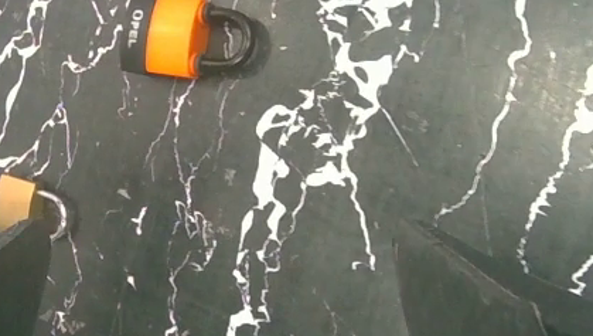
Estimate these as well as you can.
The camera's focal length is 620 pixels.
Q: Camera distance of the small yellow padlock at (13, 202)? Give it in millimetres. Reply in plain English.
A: The camera is 364 millimetres from the small yellow padlock at (13, 202).
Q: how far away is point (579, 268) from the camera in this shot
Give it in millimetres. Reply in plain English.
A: Somewhere near 251 millimetres.
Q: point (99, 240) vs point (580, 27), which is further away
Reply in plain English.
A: Point (99, 240) is the farther one.
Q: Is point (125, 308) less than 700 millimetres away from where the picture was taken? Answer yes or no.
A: yes
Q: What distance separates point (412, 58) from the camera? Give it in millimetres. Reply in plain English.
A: Roughly 279 millimetres from the viewpoint.
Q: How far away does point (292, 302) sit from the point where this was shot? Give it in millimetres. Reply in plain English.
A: 300 millimetres.
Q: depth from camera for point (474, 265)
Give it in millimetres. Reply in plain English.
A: It's about 112 millimetres away.
